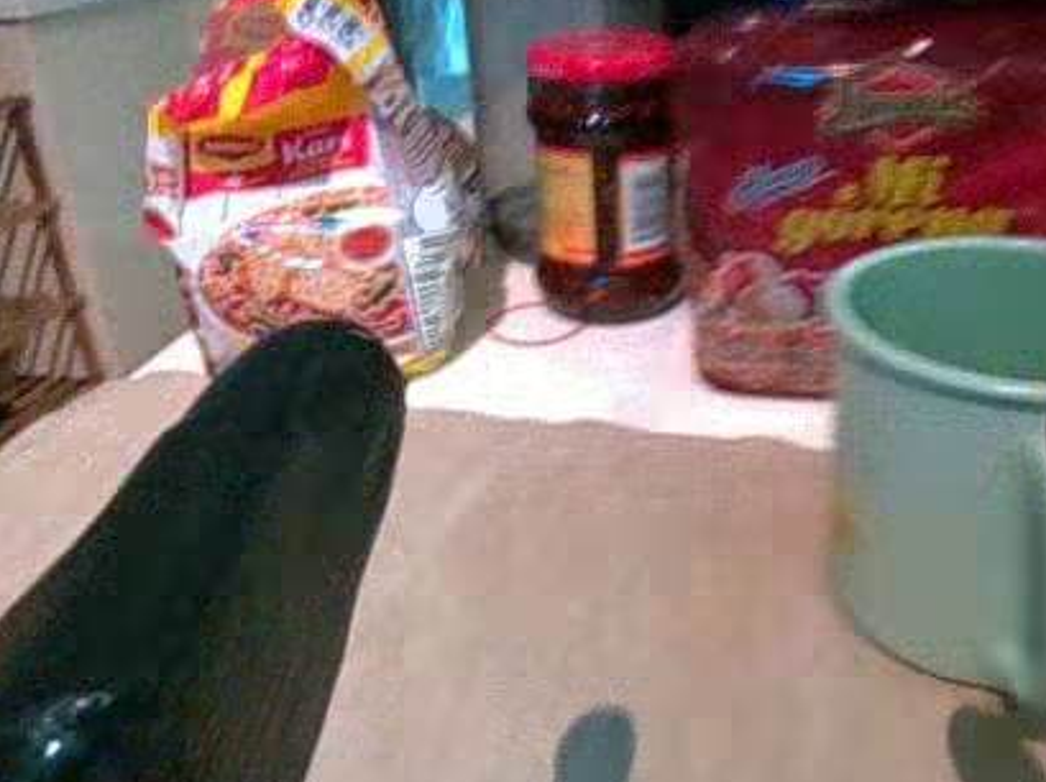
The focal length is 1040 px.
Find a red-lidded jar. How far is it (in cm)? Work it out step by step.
Pixel: (602, 111)
Opposite edges: (600, 31), (610, 319)
Span in pixels = √((610 − 600)² + (319 − 31)²) = 288 px
Physical span ≈ 11.1 cm
Depth = focal length × physical span ÷ span in pixels = 1040 × 11.1 ÷ 288 = 40.1 cm
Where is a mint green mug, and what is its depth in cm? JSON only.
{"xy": [965, 563], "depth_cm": 21.7}
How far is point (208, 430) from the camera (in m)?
0.075
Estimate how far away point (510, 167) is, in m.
0.433
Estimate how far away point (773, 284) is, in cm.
33.3
